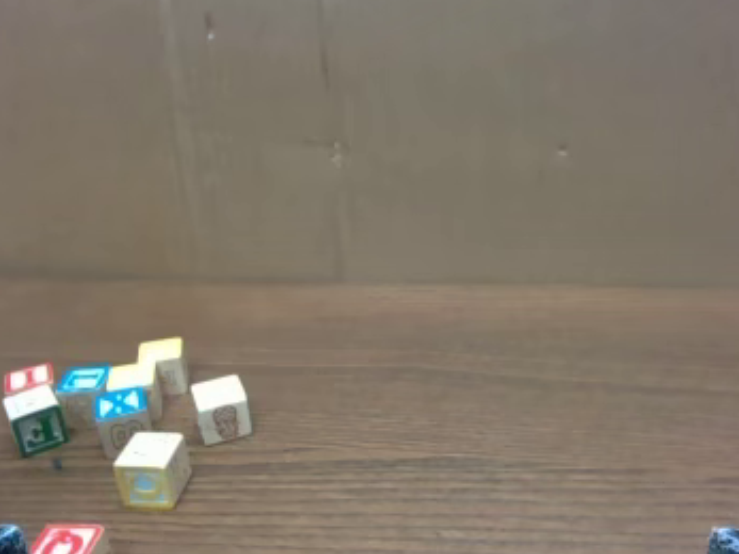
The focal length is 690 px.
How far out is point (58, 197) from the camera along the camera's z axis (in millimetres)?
695

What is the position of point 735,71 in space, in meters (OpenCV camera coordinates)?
(0.278, -0.155, 0.531)

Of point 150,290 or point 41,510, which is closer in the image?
point 41,510

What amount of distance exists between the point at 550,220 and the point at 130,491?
1.323 feet

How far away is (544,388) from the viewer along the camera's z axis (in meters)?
0.468

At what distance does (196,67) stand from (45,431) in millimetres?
340

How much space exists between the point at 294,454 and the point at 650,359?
0.867ft

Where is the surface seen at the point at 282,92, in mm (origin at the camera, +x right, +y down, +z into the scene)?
(-76, -159, 608)

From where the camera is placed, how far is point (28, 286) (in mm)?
706

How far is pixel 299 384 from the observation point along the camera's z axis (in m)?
0.492

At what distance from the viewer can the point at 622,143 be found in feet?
1.861

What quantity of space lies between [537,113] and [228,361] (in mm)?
318

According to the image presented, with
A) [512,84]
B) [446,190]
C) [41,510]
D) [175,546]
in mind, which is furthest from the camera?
[446,190]

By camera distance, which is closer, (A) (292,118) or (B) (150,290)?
(A) (292,118)

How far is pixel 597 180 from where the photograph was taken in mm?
582

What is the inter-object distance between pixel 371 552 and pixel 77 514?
169 mm

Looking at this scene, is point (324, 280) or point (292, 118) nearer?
point (292, 118)

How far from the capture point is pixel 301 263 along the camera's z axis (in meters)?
0.666

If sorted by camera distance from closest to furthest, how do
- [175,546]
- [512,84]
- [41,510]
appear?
[175,546] < [41,510] < [512,84]

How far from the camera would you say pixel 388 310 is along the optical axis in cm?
59.6

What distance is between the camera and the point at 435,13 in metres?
0.560

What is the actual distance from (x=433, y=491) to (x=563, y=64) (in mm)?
355

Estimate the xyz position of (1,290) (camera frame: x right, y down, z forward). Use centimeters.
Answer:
(-37.6, 1.4, 69.9)
